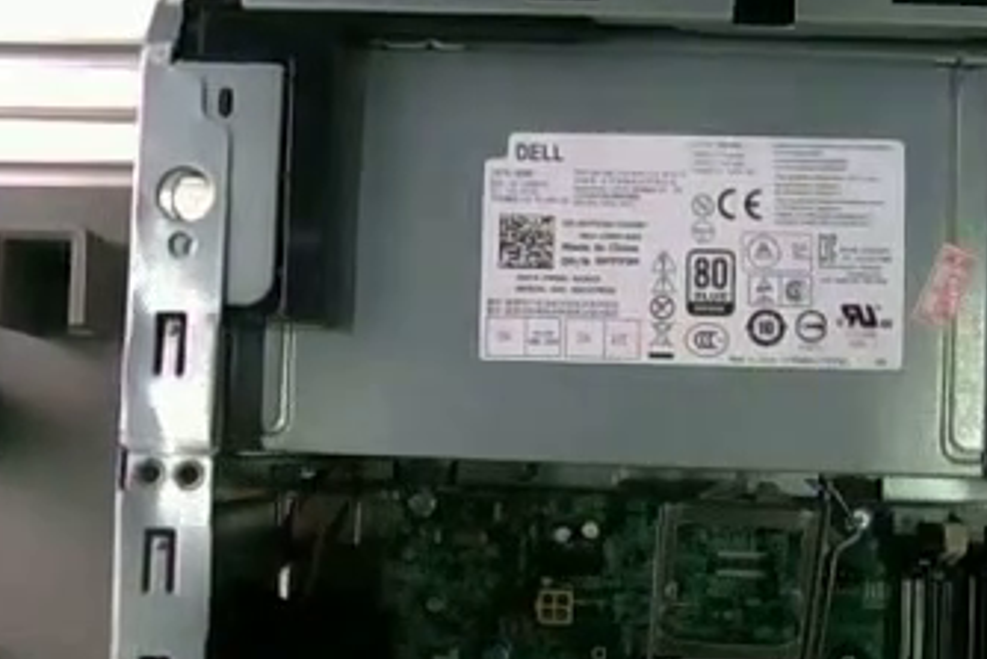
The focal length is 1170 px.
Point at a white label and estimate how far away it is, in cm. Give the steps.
Position in the image: (678, 252)
Edges: (484, 247), (903, 255)
Apparent span = √((903 − 484)² + (255 − 247)²) = 419 px
Physical span ≈ 7.7 cm
Distance from the camera = focal length × physical span / apparent span = 1170 × 7.7 / 419 = 21.5 cm
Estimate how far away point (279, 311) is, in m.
0.207
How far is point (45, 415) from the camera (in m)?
0.373
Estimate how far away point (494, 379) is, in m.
0.216
